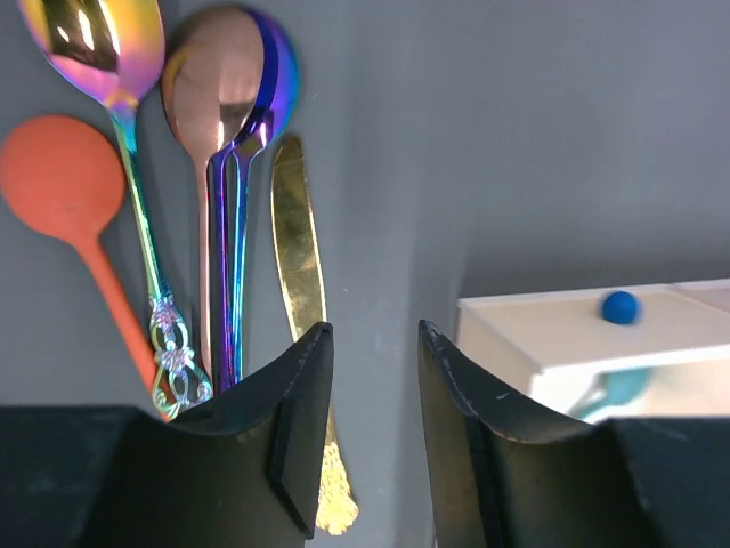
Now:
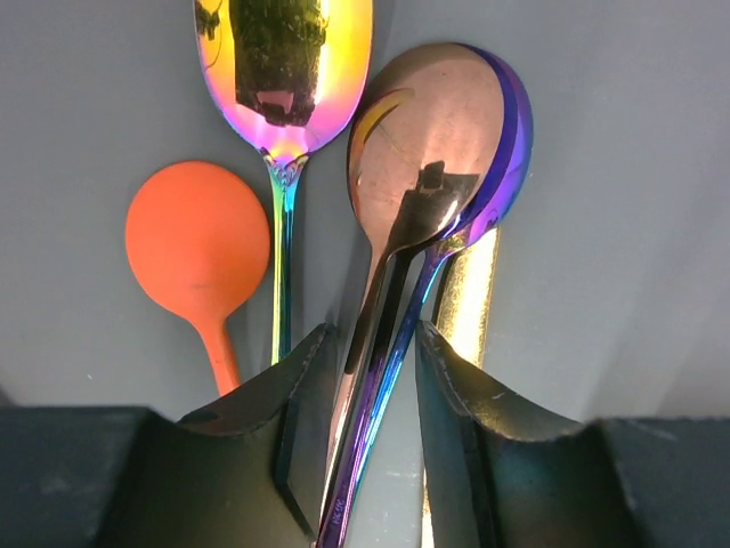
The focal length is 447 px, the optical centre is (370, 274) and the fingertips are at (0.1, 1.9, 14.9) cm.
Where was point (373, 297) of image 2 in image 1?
[204, 195]
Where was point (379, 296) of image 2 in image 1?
[208, 193]
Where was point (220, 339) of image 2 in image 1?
[97, 253]
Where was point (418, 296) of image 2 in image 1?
[241, 193]
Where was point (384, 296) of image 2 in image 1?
[216, 194]
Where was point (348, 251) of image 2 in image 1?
[181, 165]
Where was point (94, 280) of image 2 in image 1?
out of view
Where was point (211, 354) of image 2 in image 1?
[91, 265]
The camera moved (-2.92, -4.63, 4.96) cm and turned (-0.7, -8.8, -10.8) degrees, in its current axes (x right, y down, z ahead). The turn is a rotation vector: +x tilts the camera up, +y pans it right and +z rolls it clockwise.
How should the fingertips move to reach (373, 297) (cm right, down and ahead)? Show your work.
In image 1: (204, 195)
Lens distortion: small
Corrected for the turn = (204, 195) rotated by (0.7, 8.8, 10.8) degrees = (295, 170)
Parallax in y = 170 - 297 = -127 px
Pixels from centre = 170 - 274 = -104 px
Depth = (focal length · move down - pixels from centre · move ahead) / parallax = (447 · (-4.63) - (-104) · 4.96) / (-127) = (-2069.61 - (-515.84)) / (-127) = -1553.77 / (-127) = 12.2 cm
Right of the camera = (x - centre x) · depth / focal length = (373 - 370) · 12.2 / 447 = 0.1 cm
Down from the camera = (y - centre y) · depth / focal length = (297 - 274) · 12.2 / 447 = 0.6 cm
Offset = (right, down, depth) - fingertips = (0.1, 0.6, 12.2) - (0.1, 1.9, 14.9) = (0.0, -1.3, -2.7) cm
Would closing now pinch that exact spot? no
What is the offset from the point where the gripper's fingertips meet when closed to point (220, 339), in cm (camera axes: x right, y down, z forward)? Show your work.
In image 1: (97, 253)
Lens distortion: small
Corrected for the turn = (97, 253) rotated by (0.7, 8.8, 10.8) degrees = (192, 208)
Parallax in y = 208 - 339 = -131 px
Pixels from centre = 208 - 274 = -66 px
Depth = (focal length · move down - pixels from centre · move ahead) / parallax = (447 · (-4.63) - (-66) · 4.96) / (-131) = (-2069.61 - (-327.36)) / (-131) = -1742.25 / (-131) = 13.3 cm
Right of the camera = (x - centre x) · depth / focal length = (220 - 370) · 13.3 / 447 = -4.5 cm
Down from the camera = (y - centre y) · depth / focal length = (339 - 274) · 13.3 / 447 = 1.9 cm
Offset = (right, down, depth) - fingertips = (-4.5, 1.9, 13.3) - (0.1, 1.9, 14.9) = (-4.6, 0.0, -1.6) cm
Would closing now pinch that exact spot? maybe
